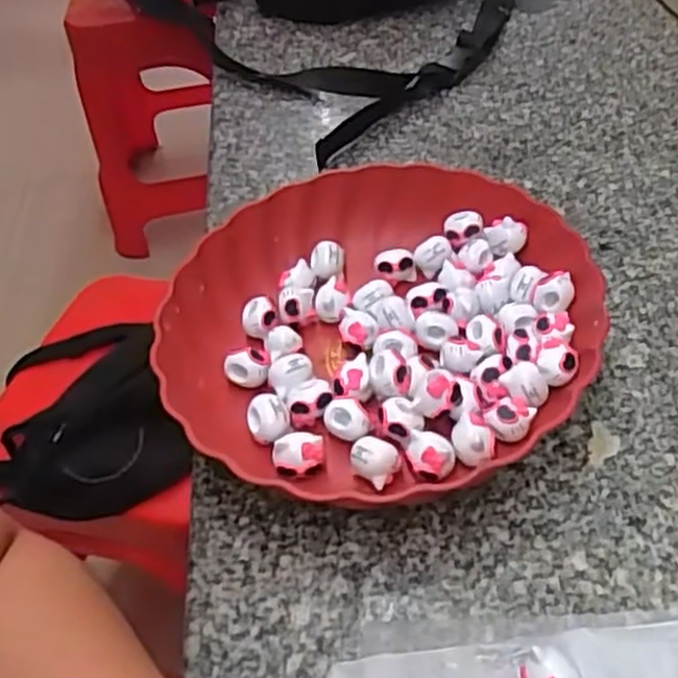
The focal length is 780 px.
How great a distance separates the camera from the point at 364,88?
0.675 meters

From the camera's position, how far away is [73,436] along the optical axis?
75.4cm

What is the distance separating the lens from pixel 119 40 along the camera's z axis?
158.4 centimetres

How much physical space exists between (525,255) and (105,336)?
562 mm

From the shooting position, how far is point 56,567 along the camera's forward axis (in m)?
0.338

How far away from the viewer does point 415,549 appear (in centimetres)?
38.8

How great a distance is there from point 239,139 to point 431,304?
283 mm

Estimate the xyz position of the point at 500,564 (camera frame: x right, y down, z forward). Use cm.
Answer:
(7.7, 10.6, 37.5)

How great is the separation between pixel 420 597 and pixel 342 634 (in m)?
0.039

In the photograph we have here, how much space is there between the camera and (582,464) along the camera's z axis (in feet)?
1.317

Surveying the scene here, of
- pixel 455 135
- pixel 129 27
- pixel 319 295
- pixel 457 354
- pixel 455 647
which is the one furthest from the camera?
pixel 129 27

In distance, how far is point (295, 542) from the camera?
1.314 ft

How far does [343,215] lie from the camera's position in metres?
0.521

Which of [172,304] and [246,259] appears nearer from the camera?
[172,304]

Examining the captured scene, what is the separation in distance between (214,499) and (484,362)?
6.28 inches

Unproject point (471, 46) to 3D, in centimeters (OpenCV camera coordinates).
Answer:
(12.0, -26.5, 67.6)

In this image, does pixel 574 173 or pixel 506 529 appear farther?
pixel 574 173

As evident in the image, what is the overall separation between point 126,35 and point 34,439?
108.4cm

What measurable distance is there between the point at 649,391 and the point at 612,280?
0.088 metres

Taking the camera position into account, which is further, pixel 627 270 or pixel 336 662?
pixel 627 270

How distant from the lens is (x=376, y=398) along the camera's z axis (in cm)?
43.4

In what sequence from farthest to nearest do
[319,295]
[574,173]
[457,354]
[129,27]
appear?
[129,27] → [574,173] → [319,295] → [457,354]

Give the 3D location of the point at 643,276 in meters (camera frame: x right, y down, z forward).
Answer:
(0.196, -0.039, 0.481)
